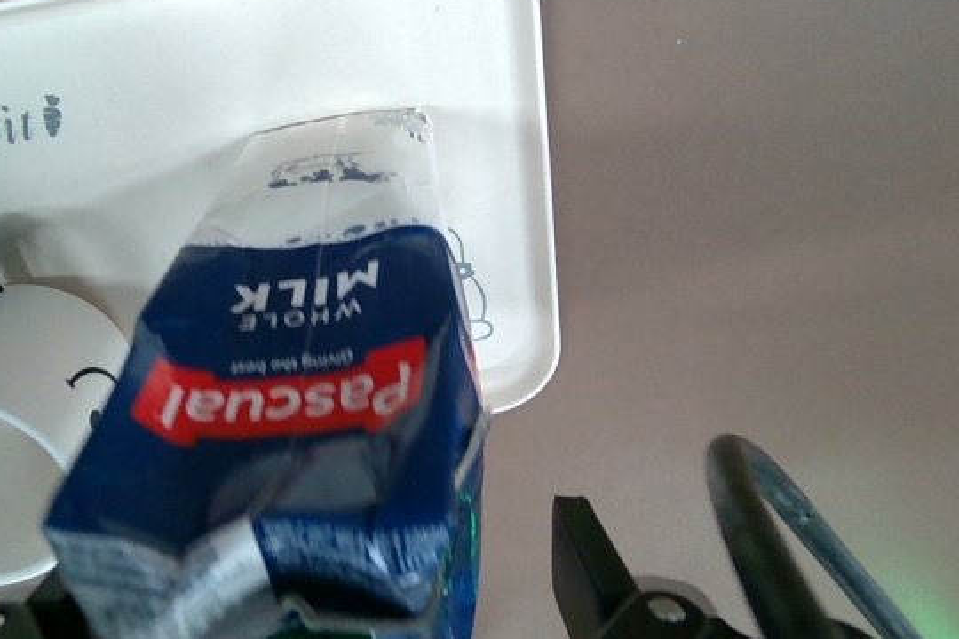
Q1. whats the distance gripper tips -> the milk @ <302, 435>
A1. Roughly 6.8 centimetres.

